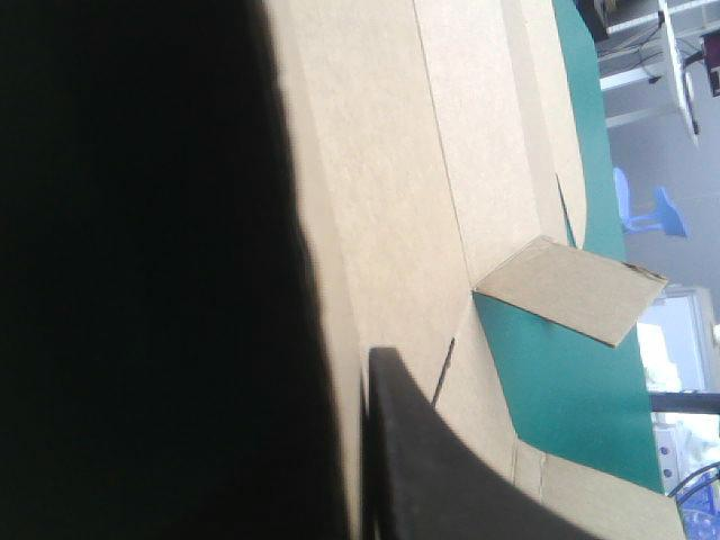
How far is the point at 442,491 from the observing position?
2.66 inches

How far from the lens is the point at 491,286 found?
1.053 feet

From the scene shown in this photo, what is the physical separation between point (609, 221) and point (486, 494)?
73.9cm

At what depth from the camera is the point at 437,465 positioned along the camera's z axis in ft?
0.243

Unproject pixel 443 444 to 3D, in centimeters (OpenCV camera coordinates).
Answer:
(1.2, 2.9, 7.9)

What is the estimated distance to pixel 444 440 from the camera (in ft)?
0.266

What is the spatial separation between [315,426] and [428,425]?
0.056 ft

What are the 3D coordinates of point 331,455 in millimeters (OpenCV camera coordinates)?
(-4, 30, 80)

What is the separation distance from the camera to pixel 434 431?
8.4 centimetres

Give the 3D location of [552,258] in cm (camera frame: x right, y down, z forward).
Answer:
(12.7, 1.0, 36.0)

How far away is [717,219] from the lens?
8.468 ft

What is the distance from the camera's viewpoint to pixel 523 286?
324 mm

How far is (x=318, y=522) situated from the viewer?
0.201 feet

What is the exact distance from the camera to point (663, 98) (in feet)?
9.107
